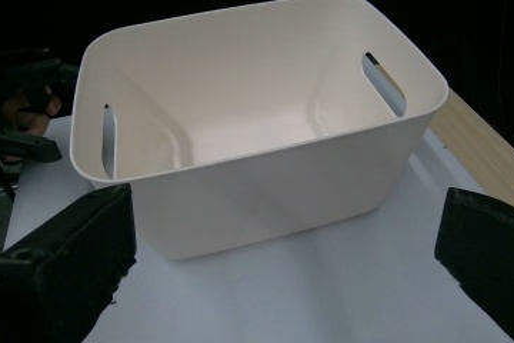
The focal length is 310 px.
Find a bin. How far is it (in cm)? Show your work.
Pixel: (266, 165)
Edges: (70, 159), (447, 84)
Size in the image = √((447 - 70)² + (159 - 84)²) = 384 px
Real size ≈ 25.5 cm
Depth = focal length · real size / size in the image = 310 · 25.5 / 384 = 20.6 cm
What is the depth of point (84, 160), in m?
0.202
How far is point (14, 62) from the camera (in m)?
0.306
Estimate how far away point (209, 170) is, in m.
0.188
